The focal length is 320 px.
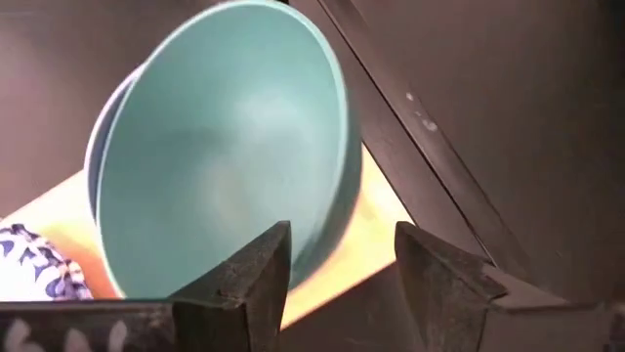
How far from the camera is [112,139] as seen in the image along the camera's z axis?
173 mm

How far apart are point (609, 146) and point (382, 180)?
8.38 inches

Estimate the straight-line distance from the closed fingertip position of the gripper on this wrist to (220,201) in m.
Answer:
0.101

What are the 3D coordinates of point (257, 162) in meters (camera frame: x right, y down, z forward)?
(-0.033, -0.009, 0.182)

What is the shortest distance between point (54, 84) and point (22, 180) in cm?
10.3

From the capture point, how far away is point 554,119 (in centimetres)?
28.4

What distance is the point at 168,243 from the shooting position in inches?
6.81

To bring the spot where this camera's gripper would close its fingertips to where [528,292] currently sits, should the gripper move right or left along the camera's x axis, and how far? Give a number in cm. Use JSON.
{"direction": "right", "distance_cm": 3.1}

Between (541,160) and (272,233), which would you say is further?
(541,160)

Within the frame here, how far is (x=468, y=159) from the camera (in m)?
0.286

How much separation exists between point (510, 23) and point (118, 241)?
361 millimetres

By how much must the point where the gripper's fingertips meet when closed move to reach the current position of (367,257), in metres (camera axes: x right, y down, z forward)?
(0.031, 0.042, 0.137)

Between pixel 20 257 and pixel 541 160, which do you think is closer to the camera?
pixel 20 257

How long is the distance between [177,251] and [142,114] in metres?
0.080

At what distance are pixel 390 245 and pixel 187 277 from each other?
0.149 meters

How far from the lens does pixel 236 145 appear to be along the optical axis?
0.187 metres

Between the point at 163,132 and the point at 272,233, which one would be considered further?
the point at 163,132

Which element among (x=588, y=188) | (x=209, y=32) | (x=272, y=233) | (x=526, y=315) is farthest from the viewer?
(x=588, y=188)

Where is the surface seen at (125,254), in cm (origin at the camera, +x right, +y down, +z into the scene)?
(-9.6, 3.8, 15.9)

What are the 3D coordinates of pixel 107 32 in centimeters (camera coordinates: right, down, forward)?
(-21.7, -15.3, 32.7)

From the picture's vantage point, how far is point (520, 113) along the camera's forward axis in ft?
0.940

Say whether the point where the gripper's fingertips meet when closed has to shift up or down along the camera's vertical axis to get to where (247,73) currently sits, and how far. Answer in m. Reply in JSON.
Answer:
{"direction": "up", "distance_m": 0.076}

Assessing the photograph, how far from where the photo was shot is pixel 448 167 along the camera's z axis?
0.287 metres

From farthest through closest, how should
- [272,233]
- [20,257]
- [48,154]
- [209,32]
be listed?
[48,154], [20,257], [209,32], [272,233]

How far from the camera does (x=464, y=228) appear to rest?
0.281 metres

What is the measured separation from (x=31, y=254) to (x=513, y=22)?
42.8 centimetres

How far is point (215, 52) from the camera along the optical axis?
168 millimetres
